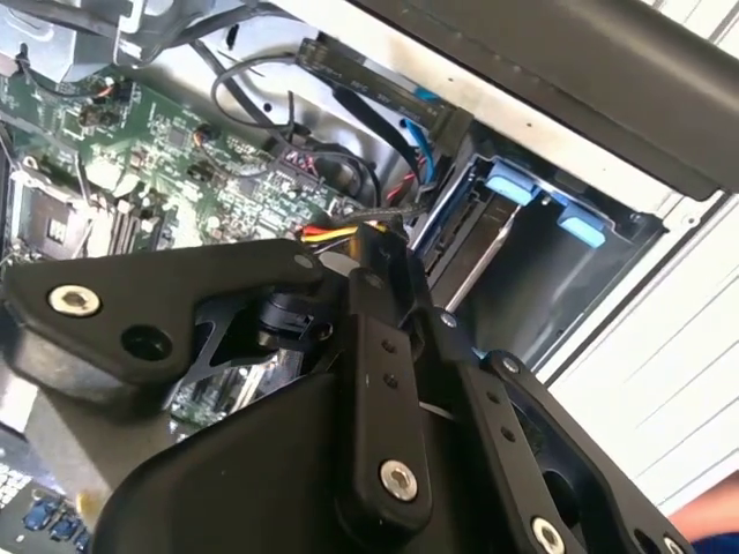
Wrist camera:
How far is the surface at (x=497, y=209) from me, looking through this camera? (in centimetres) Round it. That's 17 centimetres.
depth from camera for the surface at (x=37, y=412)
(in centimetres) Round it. Around 7 centimetres.
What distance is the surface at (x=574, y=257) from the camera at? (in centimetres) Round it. Roughly 21 centimetres from the viewpoint.
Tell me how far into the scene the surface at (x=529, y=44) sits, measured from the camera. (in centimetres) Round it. 13 centimetres, roughly.
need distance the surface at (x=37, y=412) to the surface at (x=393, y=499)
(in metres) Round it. Around 0.05 metres, point to point.
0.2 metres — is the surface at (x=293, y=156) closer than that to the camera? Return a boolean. false
